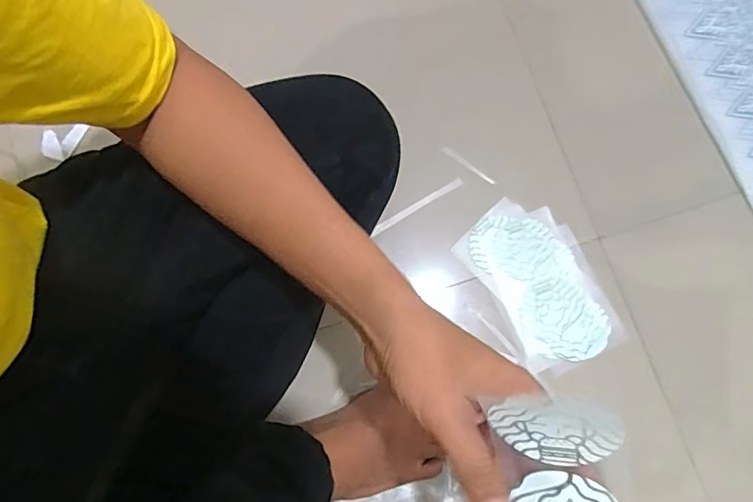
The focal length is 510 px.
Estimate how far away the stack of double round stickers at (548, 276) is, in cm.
55.8
